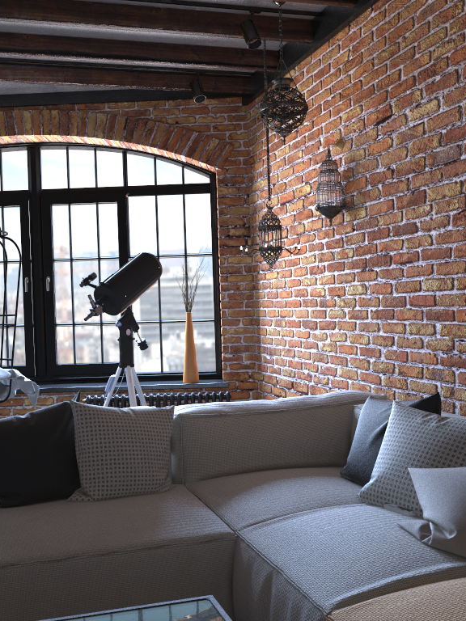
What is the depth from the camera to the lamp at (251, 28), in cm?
393.9
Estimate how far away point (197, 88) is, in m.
4.915
